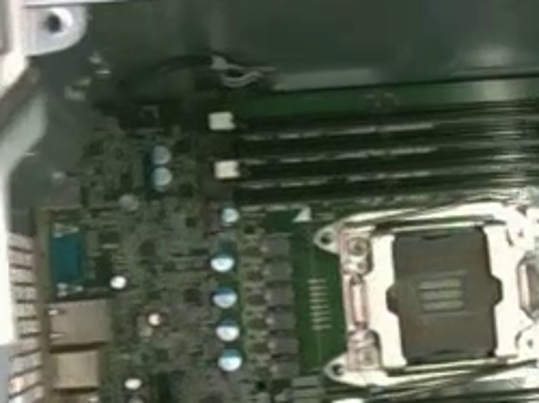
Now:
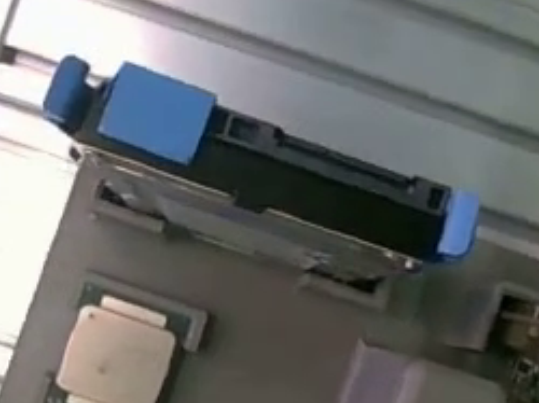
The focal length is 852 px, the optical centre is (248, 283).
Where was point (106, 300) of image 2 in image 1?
out of view
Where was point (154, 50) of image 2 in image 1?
out of view
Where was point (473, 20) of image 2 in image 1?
out of view
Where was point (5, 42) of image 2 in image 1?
out of view
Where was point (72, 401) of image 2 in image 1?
out of view
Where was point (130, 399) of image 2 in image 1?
out of view
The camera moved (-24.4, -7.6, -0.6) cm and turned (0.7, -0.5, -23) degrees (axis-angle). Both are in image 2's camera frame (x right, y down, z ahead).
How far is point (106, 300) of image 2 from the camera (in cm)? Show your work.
Same point in image 1: out of view, so can't triangulate
Estimated depth ≈ 35.9 cm
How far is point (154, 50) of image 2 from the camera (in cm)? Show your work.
Same point in image 1: out of view, so can't triangulate
Estimated depth ≈ 38.2 cm
